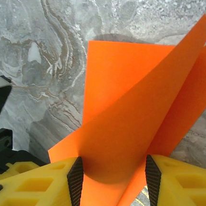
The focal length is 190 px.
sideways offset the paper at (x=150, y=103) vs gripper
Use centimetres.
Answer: Best guess: 1.5 cm to the right.
